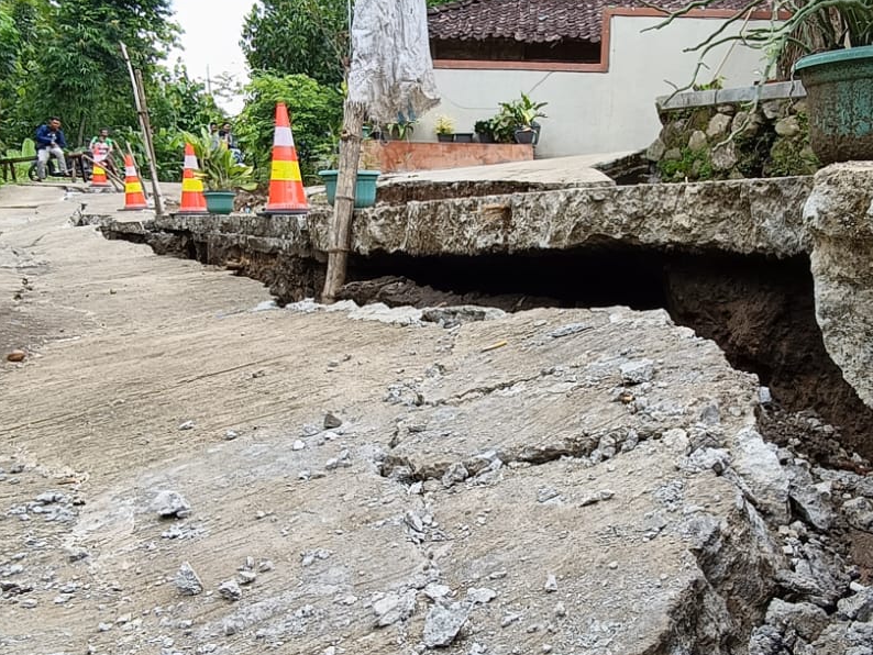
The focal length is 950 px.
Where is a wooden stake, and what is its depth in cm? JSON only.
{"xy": [344, 201], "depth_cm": 426.5}
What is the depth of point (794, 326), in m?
3.052
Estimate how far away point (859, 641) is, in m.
2.370
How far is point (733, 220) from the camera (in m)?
3.022
